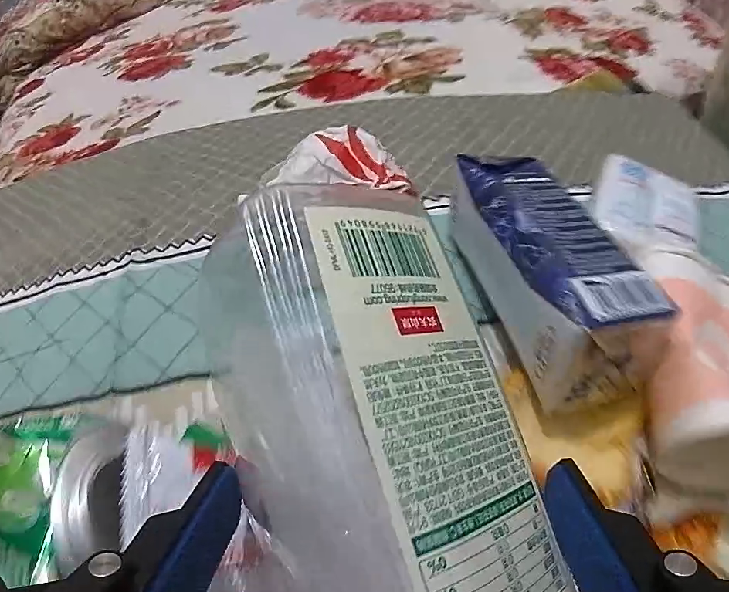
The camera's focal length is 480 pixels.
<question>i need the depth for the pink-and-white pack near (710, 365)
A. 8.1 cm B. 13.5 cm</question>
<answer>B. 13.5 cm</answer>
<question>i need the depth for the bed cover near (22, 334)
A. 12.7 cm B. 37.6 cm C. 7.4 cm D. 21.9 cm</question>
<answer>D. 21.9 cm</answer>
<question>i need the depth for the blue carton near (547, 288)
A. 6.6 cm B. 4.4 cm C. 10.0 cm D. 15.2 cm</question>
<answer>D. 15.2 cm</answer>
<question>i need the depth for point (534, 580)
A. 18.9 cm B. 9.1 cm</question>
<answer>B. 9.1 cm</answer>
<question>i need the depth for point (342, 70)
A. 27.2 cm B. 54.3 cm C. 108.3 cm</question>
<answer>B. 54.3 cm</answer>
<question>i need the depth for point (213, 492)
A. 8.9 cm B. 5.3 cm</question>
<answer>A. 8.9 cm</answer>
